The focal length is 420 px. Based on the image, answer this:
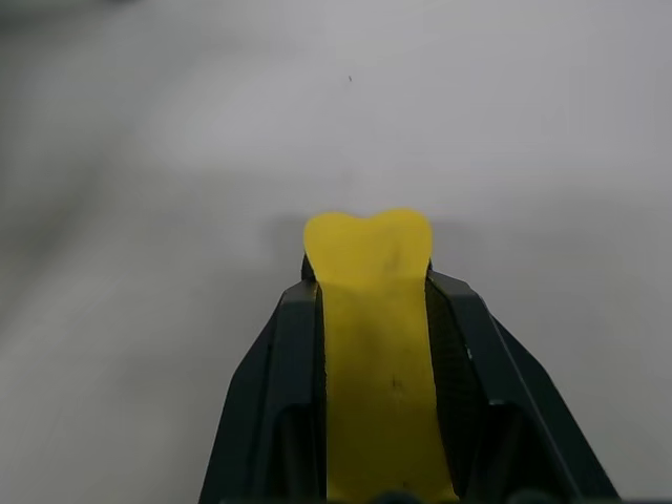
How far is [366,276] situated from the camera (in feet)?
0.313

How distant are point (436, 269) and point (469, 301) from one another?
0.042m

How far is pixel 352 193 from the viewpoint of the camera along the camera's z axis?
0.419 ft

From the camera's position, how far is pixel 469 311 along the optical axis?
0.242 feet

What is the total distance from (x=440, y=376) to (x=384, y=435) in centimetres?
1.5

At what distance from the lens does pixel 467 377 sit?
66mm

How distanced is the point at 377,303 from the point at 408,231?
0.022 m

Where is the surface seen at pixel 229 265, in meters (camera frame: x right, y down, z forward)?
(-0.028, 0.004, 0.116)

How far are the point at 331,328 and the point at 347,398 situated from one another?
1.5cm

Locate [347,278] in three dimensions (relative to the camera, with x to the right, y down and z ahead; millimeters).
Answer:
(4, 6, 95)

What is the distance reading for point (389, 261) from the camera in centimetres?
9.7

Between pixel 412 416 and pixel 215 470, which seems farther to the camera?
pixel 412 416

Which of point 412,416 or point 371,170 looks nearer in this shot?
point 412,416

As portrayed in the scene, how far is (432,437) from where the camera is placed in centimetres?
7.8

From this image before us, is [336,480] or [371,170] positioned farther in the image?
[371,170]

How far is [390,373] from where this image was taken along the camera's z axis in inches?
3.29

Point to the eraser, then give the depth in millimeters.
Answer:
[374, 348], 86 millimeters

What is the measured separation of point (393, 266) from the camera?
97mm
